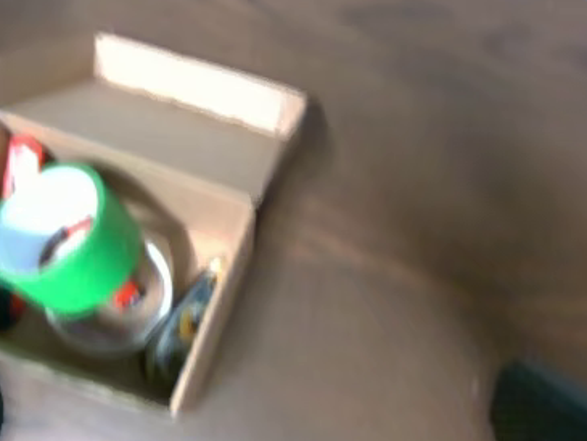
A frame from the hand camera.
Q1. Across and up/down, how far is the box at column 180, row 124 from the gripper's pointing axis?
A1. To center the box at column 180, row 124 on the tool axis, the gripper moves 2.0 inches to the left and 1.5 inches down.

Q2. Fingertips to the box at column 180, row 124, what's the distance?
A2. 13.1 inches away.

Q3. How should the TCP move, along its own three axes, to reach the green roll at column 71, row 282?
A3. The fingertips will meet the green roll at column 71, row 282 after a gripper-frame move of 4.1 inches to the left, 3.9 inches down and 7.7 inches forward.

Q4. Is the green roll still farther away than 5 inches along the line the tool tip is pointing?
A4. yes

